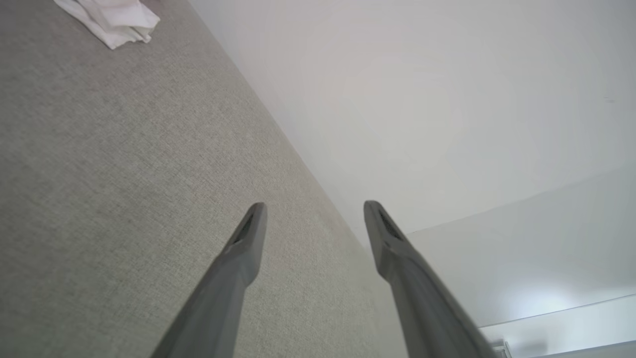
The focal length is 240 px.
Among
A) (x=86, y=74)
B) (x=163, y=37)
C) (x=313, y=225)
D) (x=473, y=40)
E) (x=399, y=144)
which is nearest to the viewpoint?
(x=86, y=74)

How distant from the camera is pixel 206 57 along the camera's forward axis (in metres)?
0.30

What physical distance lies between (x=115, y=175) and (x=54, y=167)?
0.03 meters

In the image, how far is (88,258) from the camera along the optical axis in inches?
4.95

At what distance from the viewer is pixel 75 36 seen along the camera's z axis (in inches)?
6.41

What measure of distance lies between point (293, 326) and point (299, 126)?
1.498 feet

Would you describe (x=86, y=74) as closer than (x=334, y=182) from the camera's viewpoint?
Yes

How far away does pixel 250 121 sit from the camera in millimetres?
329

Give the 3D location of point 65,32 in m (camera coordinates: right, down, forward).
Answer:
(-0.175, -0.097, 0.158)

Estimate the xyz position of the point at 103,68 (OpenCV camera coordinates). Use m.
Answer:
(-0.157, -0.076, 0.172)

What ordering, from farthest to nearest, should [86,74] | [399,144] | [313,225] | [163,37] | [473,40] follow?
[399,144], [473,40], [313,225], [163,37], [86,74]

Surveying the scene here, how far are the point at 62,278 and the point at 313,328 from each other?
0.735ft

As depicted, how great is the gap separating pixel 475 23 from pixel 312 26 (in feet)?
1.03

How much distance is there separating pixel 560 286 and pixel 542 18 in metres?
0.78

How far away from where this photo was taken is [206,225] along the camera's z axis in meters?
0.20

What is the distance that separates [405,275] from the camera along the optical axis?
0.07 meters

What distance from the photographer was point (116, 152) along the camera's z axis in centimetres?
15.7

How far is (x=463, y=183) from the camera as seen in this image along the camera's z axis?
0.70 m

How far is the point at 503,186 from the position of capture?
0.70m

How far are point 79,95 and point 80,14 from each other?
0.07 metres

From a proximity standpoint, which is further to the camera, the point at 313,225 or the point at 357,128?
the point at 357,128

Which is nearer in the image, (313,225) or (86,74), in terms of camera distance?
(86,74)

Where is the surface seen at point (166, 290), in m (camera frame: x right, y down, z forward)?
(-0.097, 0.076, 0.154)
